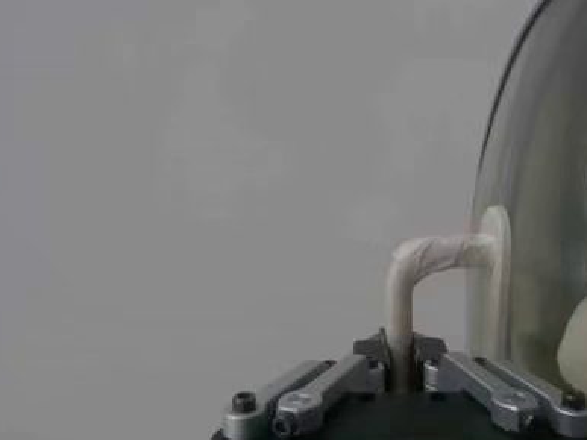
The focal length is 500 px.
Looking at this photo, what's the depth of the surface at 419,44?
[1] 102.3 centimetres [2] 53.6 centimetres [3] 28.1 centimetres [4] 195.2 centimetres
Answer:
2
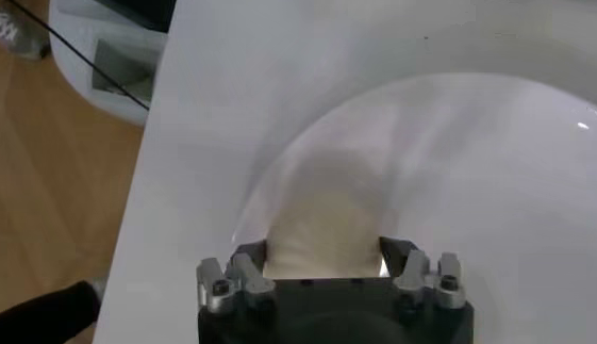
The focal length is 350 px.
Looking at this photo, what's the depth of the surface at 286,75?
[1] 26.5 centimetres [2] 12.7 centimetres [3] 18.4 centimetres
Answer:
1
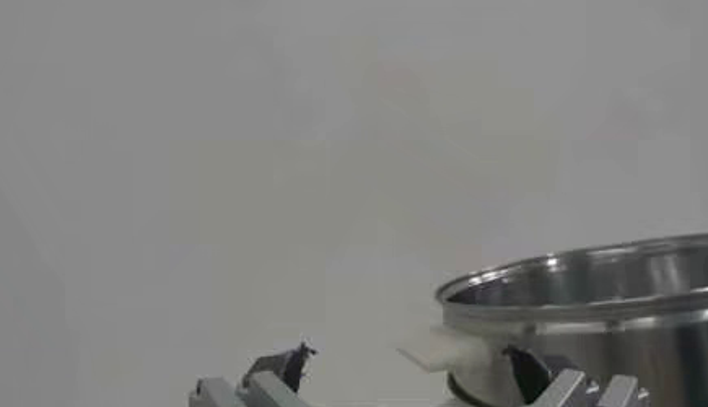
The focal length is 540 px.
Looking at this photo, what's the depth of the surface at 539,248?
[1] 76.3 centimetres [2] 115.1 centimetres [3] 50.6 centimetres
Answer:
1
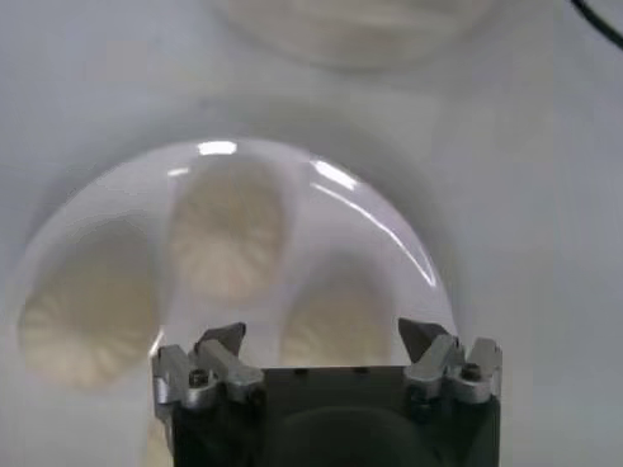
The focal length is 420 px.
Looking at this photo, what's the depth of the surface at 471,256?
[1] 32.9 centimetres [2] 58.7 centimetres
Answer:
1
